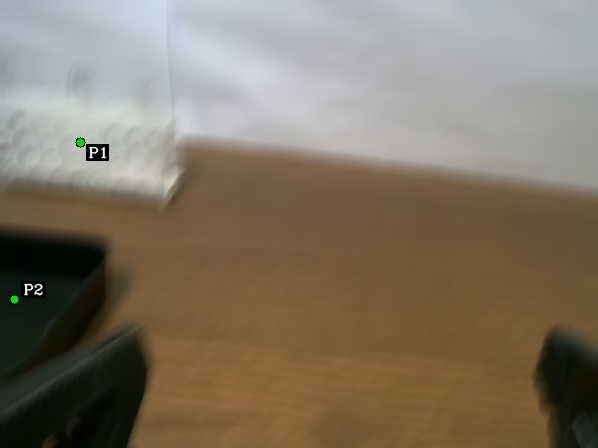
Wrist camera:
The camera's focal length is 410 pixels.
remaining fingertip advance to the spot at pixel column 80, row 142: 30.6 cm
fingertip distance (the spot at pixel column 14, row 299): 32.7 cm
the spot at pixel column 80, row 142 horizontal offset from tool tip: 28.9 cm left
